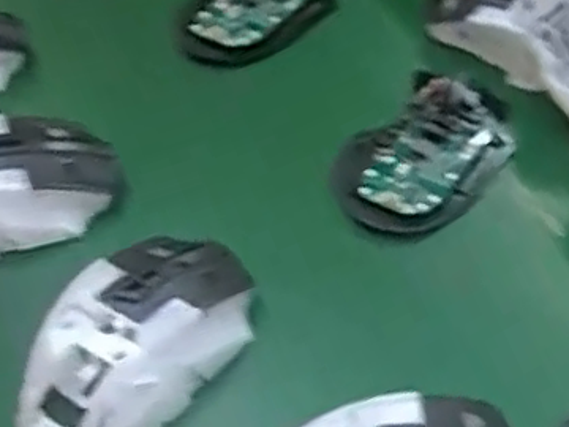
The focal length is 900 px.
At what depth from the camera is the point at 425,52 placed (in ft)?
1.90

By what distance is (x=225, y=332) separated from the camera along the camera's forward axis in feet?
1.31

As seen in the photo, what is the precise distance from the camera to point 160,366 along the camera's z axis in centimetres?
37.7

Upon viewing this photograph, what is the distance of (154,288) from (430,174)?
0.15 m

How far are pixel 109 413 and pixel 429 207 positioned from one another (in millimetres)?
182

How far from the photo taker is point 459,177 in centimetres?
46.5

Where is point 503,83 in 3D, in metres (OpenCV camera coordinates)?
(0.128, -0.077, 0.518)

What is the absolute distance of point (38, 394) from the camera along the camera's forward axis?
0.38 meters

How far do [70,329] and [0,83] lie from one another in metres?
0.21

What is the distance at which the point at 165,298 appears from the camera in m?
0.40

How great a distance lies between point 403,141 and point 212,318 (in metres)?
0.15

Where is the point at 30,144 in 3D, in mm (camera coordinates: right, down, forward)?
(-121, -33, 472)

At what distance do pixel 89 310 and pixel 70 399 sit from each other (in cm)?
3.7

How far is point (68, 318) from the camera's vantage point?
0.39 m

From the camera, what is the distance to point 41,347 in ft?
1.25

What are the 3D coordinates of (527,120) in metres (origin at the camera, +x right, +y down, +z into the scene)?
(0.145, -0.056, 0.525)

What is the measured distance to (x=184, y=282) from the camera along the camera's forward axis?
1.329 feet
